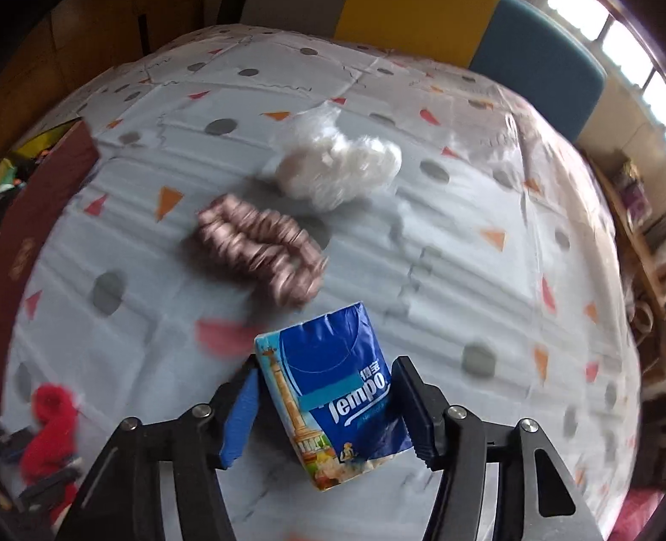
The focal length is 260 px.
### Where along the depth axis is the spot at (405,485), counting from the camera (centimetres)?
10.3 cm.

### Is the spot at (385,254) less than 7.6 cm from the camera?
No.

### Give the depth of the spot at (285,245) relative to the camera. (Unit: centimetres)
13.6 cm.

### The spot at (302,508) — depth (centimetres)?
9.0 cm.

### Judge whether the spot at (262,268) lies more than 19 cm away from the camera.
No.

